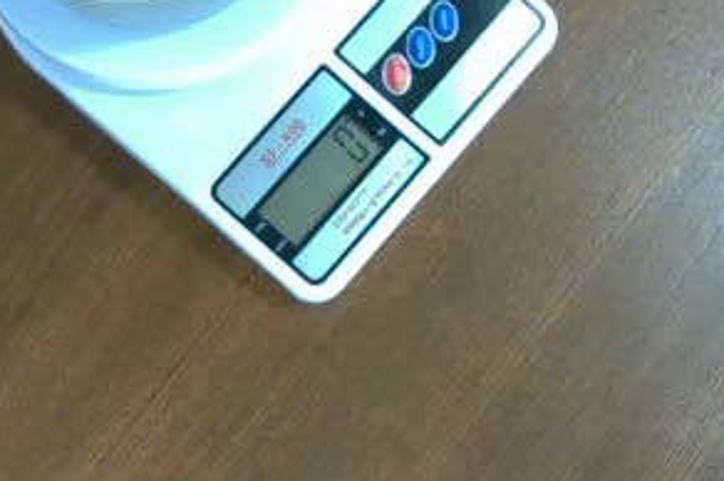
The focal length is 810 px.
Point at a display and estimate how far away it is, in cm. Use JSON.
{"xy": [348, 150], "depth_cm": 30.8}
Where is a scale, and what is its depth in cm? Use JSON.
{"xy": [298, 107], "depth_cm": 30.8}
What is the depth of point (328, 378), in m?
0.314
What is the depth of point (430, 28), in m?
0.314
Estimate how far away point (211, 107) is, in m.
0.307
